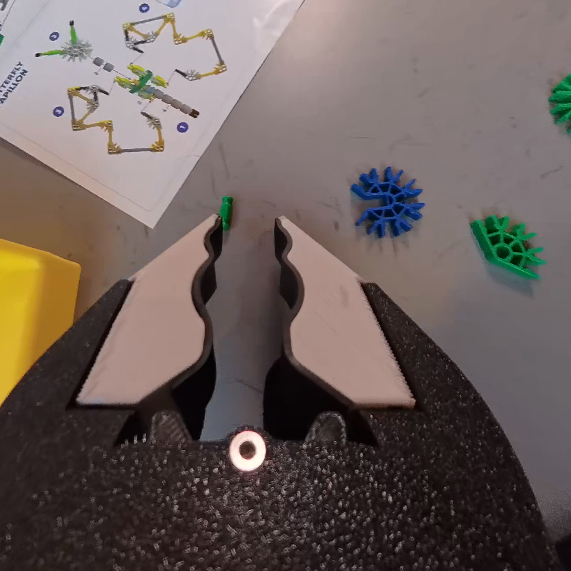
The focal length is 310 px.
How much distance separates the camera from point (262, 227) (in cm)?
16.7

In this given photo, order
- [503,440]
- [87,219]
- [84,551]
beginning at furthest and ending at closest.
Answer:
[87,219] → [503,440] → [84,551]

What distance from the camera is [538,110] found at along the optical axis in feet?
0.582

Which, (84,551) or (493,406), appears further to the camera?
(493,406)

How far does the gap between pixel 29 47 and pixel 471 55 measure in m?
0.270

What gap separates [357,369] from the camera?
75 millimetres

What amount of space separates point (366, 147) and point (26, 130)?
202 millimetres

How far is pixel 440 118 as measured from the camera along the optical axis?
17.5 cm

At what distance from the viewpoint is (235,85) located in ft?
0.564

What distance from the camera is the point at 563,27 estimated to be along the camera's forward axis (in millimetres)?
182

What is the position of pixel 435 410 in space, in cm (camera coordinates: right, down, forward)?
(2.9, 2.4, 6.9)

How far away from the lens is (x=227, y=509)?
0.160 ft

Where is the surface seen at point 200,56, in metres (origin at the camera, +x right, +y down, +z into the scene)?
(-0.053, -0.142, 0.172)

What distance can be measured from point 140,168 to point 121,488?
164 mm

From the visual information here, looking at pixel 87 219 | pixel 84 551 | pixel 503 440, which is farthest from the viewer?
pixel 87 219

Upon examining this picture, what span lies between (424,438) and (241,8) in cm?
23.7

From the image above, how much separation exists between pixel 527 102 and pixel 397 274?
12.3 centimetres

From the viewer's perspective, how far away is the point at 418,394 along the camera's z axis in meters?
0.071

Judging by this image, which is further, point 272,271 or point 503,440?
point 272,271

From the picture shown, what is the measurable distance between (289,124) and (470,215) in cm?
10.9

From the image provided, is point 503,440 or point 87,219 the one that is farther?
point 87,219

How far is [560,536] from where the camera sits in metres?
0.161

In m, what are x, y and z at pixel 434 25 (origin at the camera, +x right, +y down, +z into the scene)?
(0.087, -0.156, 0.179)
